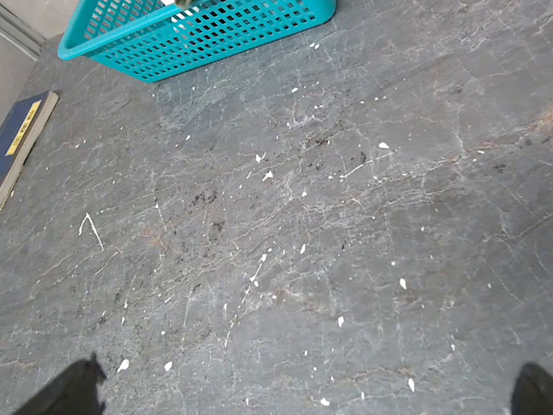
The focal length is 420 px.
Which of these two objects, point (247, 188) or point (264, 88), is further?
point (264, 88)

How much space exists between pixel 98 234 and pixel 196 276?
0.529 feet

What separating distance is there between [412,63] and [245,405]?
28.3 cm

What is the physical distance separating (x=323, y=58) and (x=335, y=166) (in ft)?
0.392

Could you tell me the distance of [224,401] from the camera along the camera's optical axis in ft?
1.088

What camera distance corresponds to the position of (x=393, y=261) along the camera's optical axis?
29.7 centimetres

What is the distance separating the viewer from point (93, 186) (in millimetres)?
530

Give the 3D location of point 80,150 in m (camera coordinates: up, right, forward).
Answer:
(0.075, -0.261, 0.584)

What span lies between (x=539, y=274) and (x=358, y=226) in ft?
0.403

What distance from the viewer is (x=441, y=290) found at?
10.76 inches

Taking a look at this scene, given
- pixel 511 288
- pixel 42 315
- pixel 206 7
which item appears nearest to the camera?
pixel 511 288

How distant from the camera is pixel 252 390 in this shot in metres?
0.322

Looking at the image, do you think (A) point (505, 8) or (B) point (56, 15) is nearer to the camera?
(A) point (505, 8)

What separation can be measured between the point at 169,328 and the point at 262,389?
0.349ft

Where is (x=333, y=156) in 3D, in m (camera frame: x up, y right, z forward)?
(0.042, 0.050, 0.355)

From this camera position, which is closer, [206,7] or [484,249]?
[484,249]

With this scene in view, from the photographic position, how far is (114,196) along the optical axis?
1.638ft

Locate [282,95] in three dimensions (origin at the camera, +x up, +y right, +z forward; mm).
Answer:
(107, 6, 417)

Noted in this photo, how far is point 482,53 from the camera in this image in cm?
31.4

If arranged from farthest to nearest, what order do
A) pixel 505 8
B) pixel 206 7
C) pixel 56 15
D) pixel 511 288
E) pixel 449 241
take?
pixel 56 15 > pixel 206 7 > pixel 505 8 > pixel 449 241 > pixel 511 288

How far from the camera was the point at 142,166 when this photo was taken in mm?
493

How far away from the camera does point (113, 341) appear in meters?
0.413

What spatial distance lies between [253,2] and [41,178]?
39.6cm
